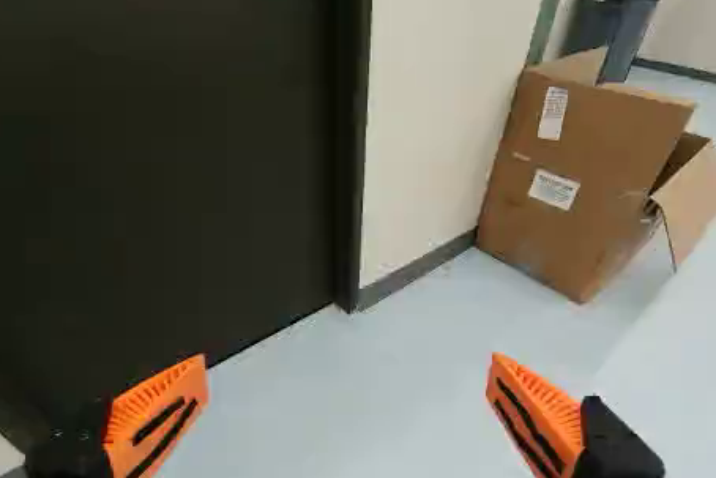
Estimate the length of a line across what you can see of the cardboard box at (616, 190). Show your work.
Real size: about 73.7 cm
Endpoints: (504, 128), (700, 237)
Size in pixels = sqrt((700 - 504)^2 + (237 - 128)^2) = 224 px
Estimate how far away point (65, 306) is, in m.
0.767
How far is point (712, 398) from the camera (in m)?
1.029
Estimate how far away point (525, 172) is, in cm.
128.7
